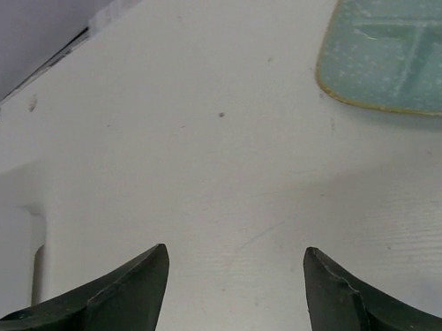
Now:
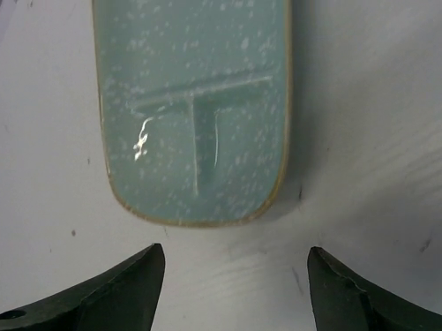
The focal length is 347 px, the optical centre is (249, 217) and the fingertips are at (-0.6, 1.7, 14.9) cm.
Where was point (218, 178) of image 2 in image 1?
[415, 90]
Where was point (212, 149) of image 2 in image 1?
[418, 69]
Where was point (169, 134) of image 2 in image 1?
[377, 53]
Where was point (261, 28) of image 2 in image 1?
out of view
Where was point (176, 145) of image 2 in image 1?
[379, 61]
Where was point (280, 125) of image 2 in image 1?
out of view
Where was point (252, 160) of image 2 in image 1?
out of view
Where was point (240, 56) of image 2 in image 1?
out of view
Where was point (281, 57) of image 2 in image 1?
out of view
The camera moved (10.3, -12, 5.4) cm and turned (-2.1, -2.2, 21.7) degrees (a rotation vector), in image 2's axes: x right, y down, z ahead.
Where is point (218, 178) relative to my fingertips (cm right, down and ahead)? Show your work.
Match in image 1: (415, 90)
Lens distortion: small
With the camera's turn undone = (415, 90) rotated by (2.1, 2.2, -21.7) degrees = (371, 16)
Shift in y = 16 - 178 = -162 px
Pixels from centre = 16 - 217 = -201 px
Depth = (focal length * move down - pixels from centre * move ahead) / shift = (347 * (-12) - (-201) * 5.4) / (-162) = (-4164 - (-1085.4)) / (-162) = -3078.6 / (-162) = 19.0 cm
Right of the camera = (x - centre x) * depth / focal length = (218 - 249) * 19.0 / 347 = -1.7 cm
Down from the camera = (y - centre y) * depth / focal length = (178 - 217) * 19.0 / 347 = -2.1 cm
Offset = (right, down, depth) - fingertips = (-1.7, -2.1, 19.0) - (-0.6, 1.7, 14.9) = (-1.1, -3.8, 4.1) cm
If I closed now, would that point be between the fingertips? no
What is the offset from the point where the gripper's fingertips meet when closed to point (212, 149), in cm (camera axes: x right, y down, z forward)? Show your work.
Match in image 1: (418, 69)
Lens distortion: small
With the camera's turn undone = (418, 69) rotated by (2.1, 2.2, -21.7) degrees = (366, -5)
Shift in x = 366 - 212 = 154 px
Pixels from centre = 366 - 249 = 117 px
Depth = (focal length * move right - pixels from centre * move ahead) / shift = (347 * 10.3 - 117 * 5.4) / 154 = (3574.1 - 631.8) / 154 = 2942.3 / 154 = 19.1 cm
Right of the camera = (x - centre x) * depth / focal length = (212 - 249) * 19.1 / 347 = -2.0 cm
Down from the camera = (y - centre y) * depth / focal length = (149 - 217) * 19.1 / 347 = -3.7 cm
Offset = (right, down, depth) - fingertips = (-2.0, -3.7, 19.1) - (-0.6, 1.7, 14.9) = (-1.4, -5.4, 4.2) cm
If I closed now, would that point be between the fingertips? no
